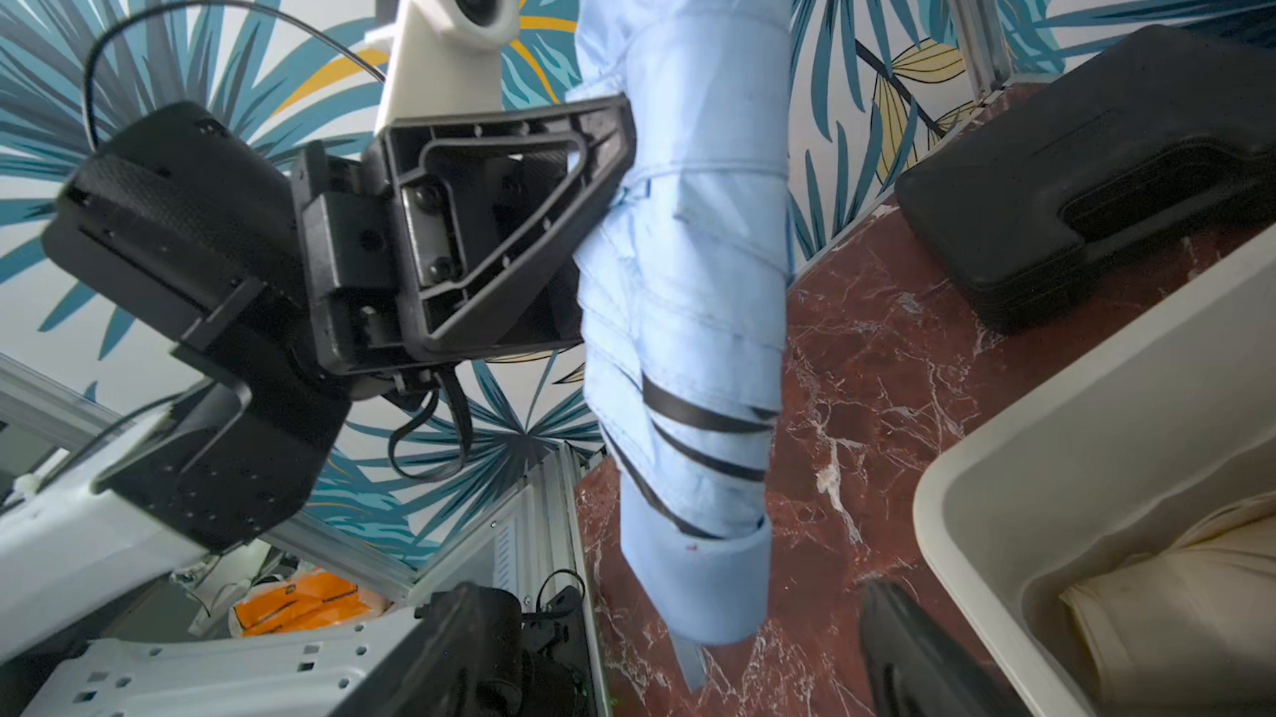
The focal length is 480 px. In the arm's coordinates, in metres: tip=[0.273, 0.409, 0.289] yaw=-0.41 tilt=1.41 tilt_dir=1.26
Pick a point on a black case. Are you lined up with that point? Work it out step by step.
Black case: at (1147, 155)
Spot straight below the gripper: (719, 640)
Error right in the picture ≈ 0.268 m
Error up in the picture ≈ 0.296 m
Picture right, in the arm's axes = (cos(yaw), sin(yaw)) = (cos(-0.41), sin(-0.41)) = (0.917, -0.399)
Picture up, in the arm's axes = (-sin(yaw), cos(yaw)) = (0.399, 0.917)
Move = error right × picture right + error up × picture up = 0.268 × (0.917, -0.399) + 0.296 × (0.399, 0.917) = (0.364, 0.164) m
Target = tip + move = (0.273, 0.409) + (0.364, 0.164) = (0.637, 0.573) m
Length of the move = √(0.364² + 0.164²) = 0.399 m
Lined up (within 0.02 m)? 0.399 ≥ 0.02, so no
